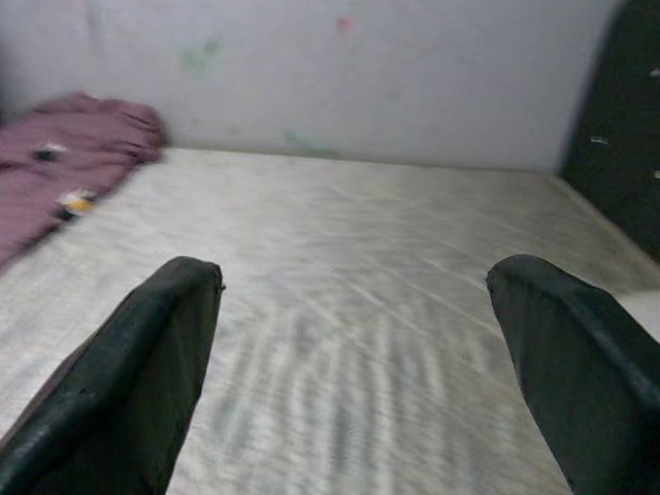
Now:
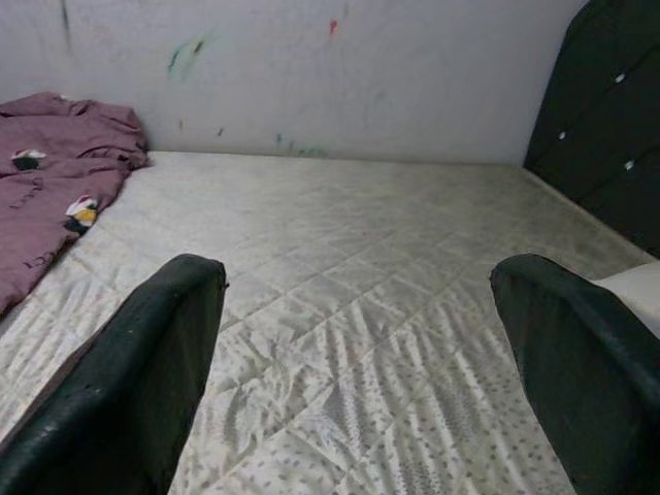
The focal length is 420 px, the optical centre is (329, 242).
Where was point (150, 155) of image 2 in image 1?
[161, 150]
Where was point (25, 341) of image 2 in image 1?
out of view
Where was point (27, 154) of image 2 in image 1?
[49, 147]
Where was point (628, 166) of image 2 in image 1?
[657, 175]
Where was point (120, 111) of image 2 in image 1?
[137, 109]
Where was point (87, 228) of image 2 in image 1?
[77, 217]
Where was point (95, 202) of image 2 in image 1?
[92, 194]
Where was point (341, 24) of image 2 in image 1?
[352, 23]
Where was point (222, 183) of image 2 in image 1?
[220, 180]
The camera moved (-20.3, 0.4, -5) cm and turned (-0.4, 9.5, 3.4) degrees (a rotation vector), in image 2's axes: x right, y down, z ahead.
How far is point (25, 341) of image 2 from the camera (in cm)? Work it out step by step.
In image 1: out of view, so can't triangulate
Depth by eye ≈ 59.7 cm
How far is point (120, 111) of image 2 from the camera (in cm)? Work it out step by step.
In image 1: (137, 109)
Lens distortion: small
Corrected for the turn = (137, 109) rotated by (0.4, -9.5, -3.4) degrees = (36, 107)
Disparity in x = 36 - 120 = -84 px
Pixels from centre = 36 - 329 = -293 px
Depth = (focal length · move right - pixels from centre · move ahead) / disparity = (420 · (-20.3) - (-293) · (-5)) / (-84) = (-8526 - 1465) / (-84) = -9991 / (-84) = 118.9 cm
